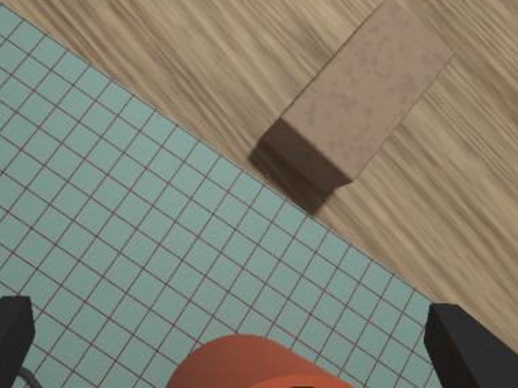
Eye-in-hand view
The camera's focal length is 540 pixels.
Q: Which is nearer the fingertip pads, pixel 82,3 or the box located at 358,97?
A: The box located at 358,97
Q: how far pixel 380,163 from gripper fingers
Measure in cm.
A: Approx. 12.6 centimetres
Q: Under 20 centimetres from my fingertips to pixel 3,235?
A: Yep
